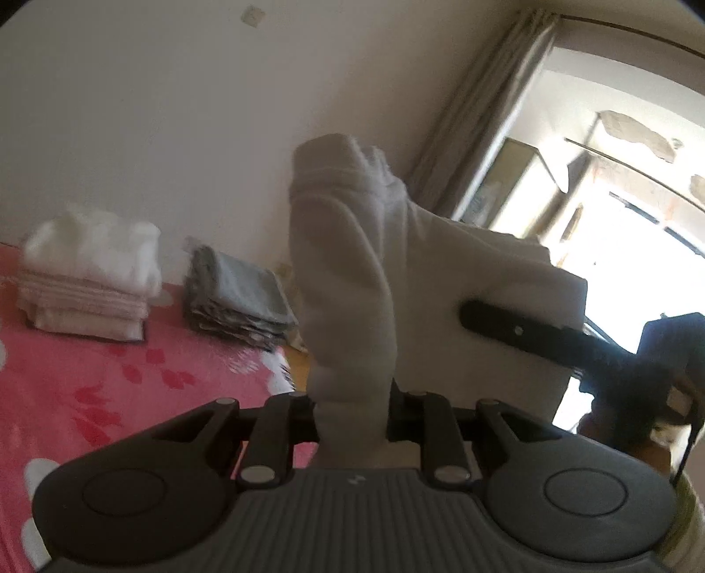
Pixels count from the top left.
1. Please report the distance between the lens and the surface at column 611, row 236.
About 2.361 meters
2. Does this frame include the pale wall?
Yes
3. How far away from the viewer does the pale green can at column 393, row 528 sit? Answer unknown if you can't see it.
unknown
